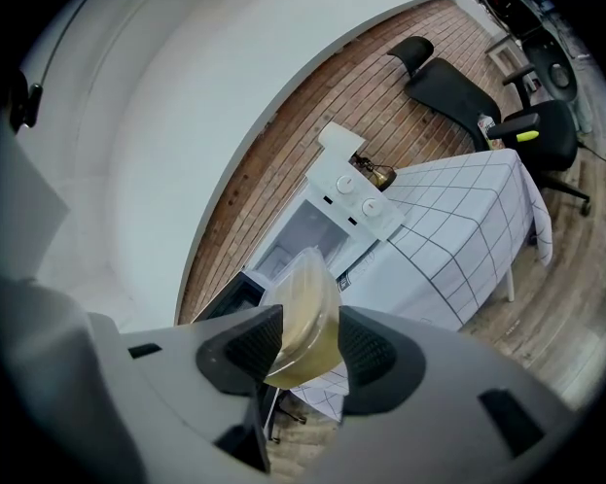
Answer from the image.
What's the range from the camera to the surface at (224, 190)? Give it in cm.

About 84.8 cm.

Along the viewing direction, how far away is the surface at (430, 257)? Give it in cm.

Somewhere near 19.6 cm.

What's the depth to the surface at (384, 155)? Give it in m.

Somewhere near 0.647 m.

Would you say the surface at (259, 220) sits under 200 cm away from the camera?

yes

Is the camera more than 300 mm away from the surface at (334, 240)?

yes

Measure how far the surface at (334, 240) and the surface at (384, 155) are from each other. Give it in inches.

Roughly 22.2 in.

